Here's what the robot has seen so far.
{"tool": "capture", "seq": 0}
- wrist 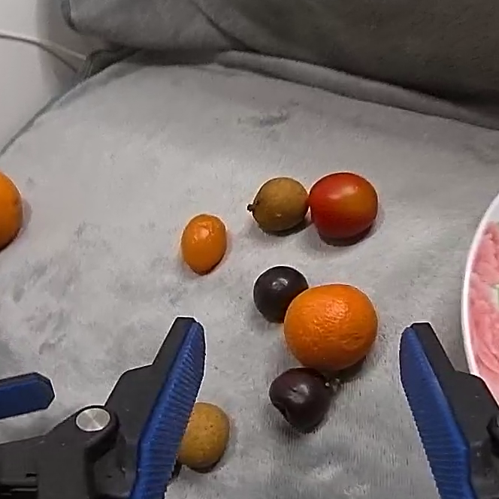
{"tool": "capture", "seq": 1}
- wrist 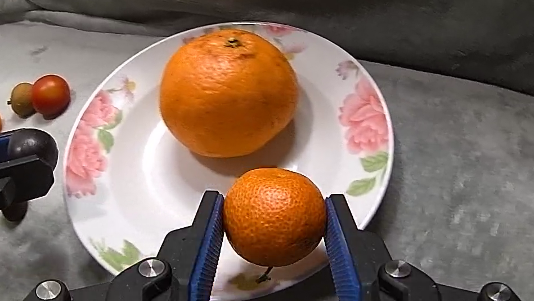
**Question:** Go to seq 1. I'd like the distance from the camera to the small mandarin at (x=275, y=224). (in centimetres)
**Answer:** 10.2cm

